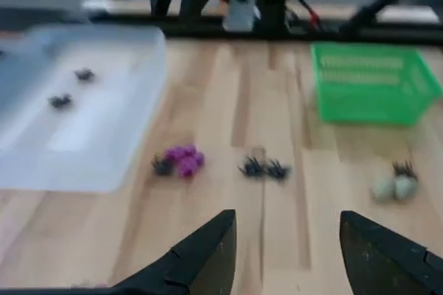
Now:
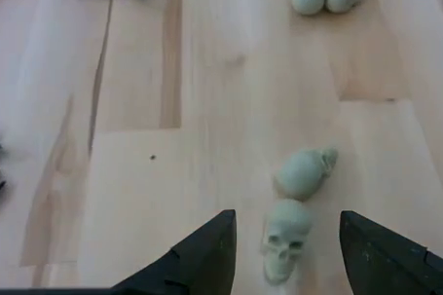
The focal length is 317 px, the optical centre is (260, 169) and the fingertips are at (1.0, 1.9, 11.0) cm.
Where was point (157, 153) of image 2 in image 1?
[300, 285]
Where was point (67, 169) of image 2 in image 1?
[249, 290]
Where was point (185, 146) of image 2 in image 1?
[316, 283]
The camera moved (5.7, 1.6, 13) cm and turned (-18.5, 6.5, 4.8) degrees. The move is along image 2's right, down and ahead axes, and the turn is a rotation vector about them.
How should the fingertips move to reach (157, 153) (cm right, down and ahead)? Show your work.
Same point in image 1: (300, 285)
Lens distortion: small
Corrected for the turn = (300, 285) rotated by (18.5, -6.5, -4.8) degrees = (267, 175)
Shift in x = 267 - 157 = 110 px
Pixels from centre = 267 - 260 = 7 px
Depth = (focal length * move right - pixels from centre * move ahead) / shift = (317 * 5.7 - 7 * 13) / 110 = (1806.9 - 91) / 110 = 1715.9 / 110 = 15.6 cm
Right of the camera = (x - centre x) * depth / focal length = (157 - 260) * 15.6 / 317 = -5.1 cm
Down from the camera = (y - centre y) * depth / focal length = (153 - 169) * 15.6 / 317 = -0.8 cm
From the fingertips = (right, down, depth) - fingertips = (-5.1, -0.8, 15.6) - (1.0, 1.9, 11.0) = (-6.1, -2.7, 4.6) cm
Between the fingers? no
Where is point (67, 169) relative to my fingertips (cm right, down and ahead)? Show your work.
Same point in image 1: (249, 290)
Lens distortion: small
Corrected for the turn = (249, 290) rotated by (18.5, -6.5, -4.8) degrees = (220, 185)
Shift in x = 220 - 67 = 153 px
Pixels from centre = 220 - 260 = -40 px
Depth = (focal length * move right - pixels from centre * move ahead) / shift = (317 * 5.7 - (-40) * 13) / 153 = (1806.9 - (-520)) / 153 = 2326.9 / 153 = 15.2 cm
Right of the camera = (x - centre x) * depth / focal length = (67 - 260) * 15.2 / 317 = -9.3 cm
Down from the camera = (y - centre y) * depth / focal length = (169 - 169) * 15.2 / 317 = 0.0 cm
From the fingertips = (right, down, depth) - fingertips = (-9.3, 0.0, 15.2) - (1.0, 1.9, 11.0) = (-10.3, -1.9, 4.2) cm
Between the fingers? no
